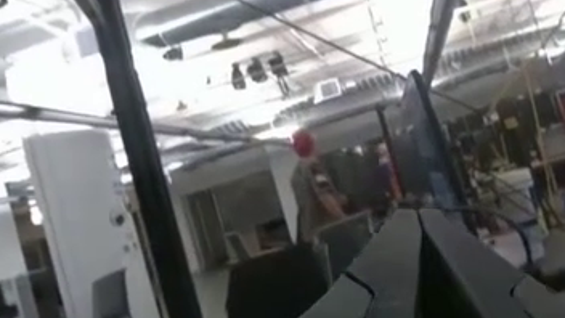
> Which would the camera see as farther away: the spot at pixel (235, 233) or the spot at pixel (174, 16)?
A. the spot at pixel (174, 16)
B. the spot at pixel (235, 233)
B
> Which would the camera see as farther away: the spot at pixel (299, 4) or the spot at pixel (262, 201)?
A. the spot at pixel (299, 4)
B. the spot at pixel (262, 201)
B
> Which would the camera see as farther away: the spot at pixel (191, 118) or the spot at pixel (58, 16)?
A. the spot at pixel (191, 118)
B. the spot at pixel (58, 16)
A
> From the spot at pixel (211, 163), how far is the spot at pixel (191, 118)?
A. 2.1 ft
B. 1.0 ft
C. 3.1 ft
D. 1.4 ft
D
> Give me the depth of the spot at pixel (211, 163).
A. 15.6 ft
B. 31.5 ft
A
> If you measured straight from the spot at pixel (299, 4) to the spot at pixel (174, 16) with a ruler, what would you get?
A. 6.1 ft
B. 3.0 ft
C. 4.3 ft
B
